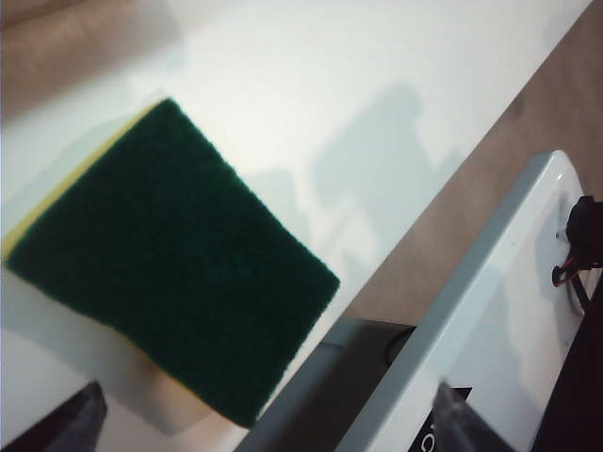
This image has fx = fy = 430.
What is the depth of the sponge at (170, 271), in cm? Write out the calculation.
True size ≈ 6.3 cm
Edge pixels: (126, 336), (236, 175)
Apparent size = √((236 − 126)² + (336 − 175)²) = 195 px
Depth = focal length × true size ÷ apparent size = 430 × 6.3 ÷ 195 = 13.9 cm
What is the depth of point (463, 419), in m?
0.08
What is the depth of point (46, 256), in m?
0.12
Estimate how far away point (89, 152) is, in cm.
14.8
